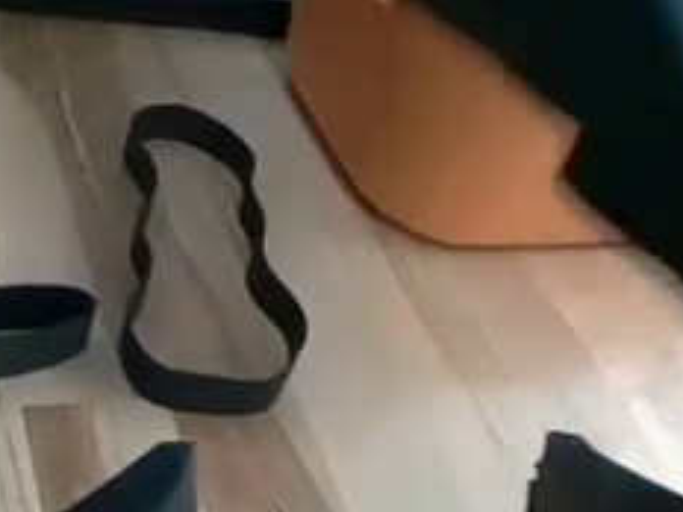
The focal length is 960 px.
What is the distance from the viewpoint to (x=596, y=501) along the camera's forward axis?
0.09 metres

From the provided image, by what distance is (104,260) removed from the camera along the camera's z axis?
324 mm

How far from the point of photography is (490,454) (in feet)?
1.05

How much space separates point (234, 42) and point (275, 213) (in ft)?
0.42

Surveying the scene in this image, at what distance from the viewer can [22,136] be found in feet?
1.18

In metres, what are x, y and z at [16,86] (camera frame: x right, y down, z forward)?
(-0.131, -0.068, 0.381)

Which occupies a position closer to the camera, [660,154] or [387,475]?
[660,154]

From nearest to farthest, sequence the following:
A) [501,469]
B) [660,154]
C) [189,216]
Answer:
[660,154], [501,469], [189,216]

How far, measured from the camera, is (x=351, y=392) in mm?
319

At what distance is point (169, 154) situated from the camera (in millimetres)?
383

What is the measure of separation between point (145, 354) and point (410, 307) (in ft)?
0.39

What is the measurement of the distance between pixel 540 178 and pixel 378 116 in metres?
0.07

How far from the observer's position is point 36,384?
275 millimetres

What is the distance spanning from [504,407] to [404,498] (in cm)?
6.4

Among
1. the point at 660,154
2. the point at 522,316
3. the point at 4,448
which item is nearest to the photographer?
the point at 660,154

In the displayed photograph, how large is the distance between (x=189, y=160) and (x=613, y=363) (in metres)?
0.19

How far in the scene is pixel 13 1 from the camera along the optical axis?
417 millimetres

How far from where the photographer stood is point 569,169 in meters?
0.13

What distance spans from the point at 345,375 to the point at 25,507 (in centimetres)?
11.9

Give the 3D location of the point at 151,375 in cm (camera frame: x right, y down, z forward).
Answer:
(-5.7, 3.6, 28.2)

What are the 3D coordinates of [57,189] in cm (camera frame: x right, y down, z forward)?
(-10.3, -2.4, 34.2)

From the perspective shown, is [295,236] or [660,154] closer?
[660,154]
